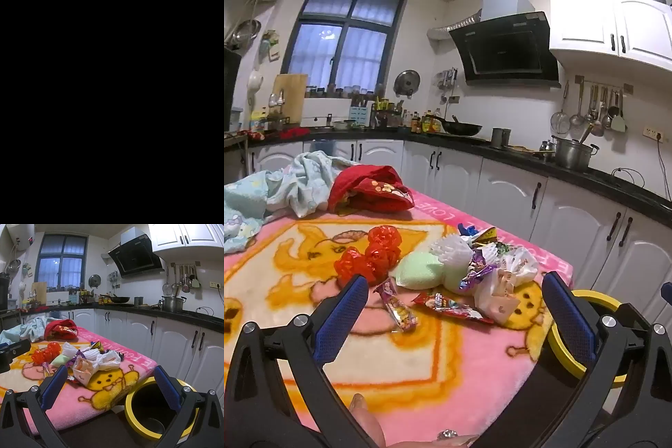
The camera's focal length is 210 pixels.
**Distance to point (523,91) exceeds distance to the blanket-covered bench at (280,276) by how much? Reply in plain English.**
Estimated 1082 mm.

**How far into the scene is point (302,271), counting from the camera? Reply in plain English.**
Roughly 286 mm from the viewpoint.

**Which of these is closer to the viewer: point (348,267) or point (548,155)? Reply in plain English.**
The closer one is point (348,267).

**At what distance from the camera does point (344,277) appear? Reply in plain English.**
The camera is 273 mm from point (344,277).

